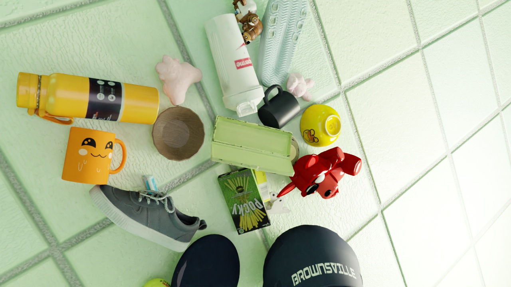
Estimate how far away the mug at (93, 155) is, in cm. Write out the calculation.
Opposite edges: (65, 152), (125, 163)
Physical size parallel to the image plane ≈ 11.4 cm
Size in pixels = √((125 − 65)² + (163 − 152)²) = 61 px
Focal length ≈ 370 px
Distance = focal length × physical size ÷ size in pixels = 370 × 11.4 ÷ 61 = 69.1 cm
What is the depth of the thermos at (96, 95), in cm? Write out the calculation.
Opposite edges: (17, 92), (158, 112)
Physical size parallel to the image plane ≈ 26.4 cm
Size in pixels = √((158 − 17)² + (112 − 92)²) = 142 px
Distance = focal length × physical size ÷ size in pixels = 370 × 26.4 ÷ 142 = 68.8 cm
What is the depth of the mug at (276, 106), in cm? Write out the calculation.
Opposite edges: (262, 122), (291, 93)
Physical size parallel to the image plane ≈ 10.0 cm
Size in pixels = √((291 − 262)² + (122 − 93)²) = 41 px
Distance = focal length × physical size ÷ size in pixels = 370 × 10.0 ÷ 41 = 90.2 cm
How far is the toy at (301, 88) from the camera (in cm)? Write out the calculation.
Opposite edges: (288, 77), (313, 85)
Physical size parallel to the image plane ≈ 6.8 cm
Size in pixels = √((313 − 288)² + (85 − 77)²) = 26 px
Distance = focal length × physical size ÷ size in pixels = 370 × 6.8 ÷ 26 = 96.8 cm
